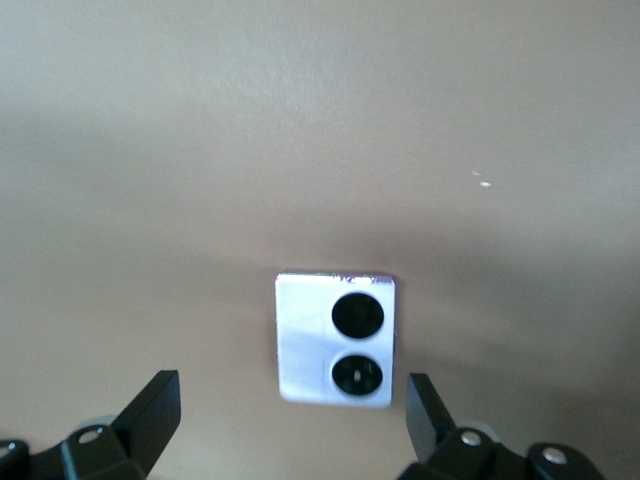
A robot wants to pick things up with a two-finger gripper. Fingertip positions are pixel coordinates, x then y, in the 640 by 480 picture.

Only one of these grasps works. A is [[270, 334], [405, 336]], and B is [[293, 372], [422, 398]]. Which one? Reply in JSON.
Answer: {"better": "A", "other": "finger_hits_object"}

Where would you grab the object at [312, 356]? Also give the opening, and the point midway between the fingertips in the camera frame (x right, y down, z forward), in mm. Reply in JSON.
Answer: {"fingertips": [[269, 329], [407, 338]], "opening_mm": 90, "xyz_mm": [9, 60, 253]}

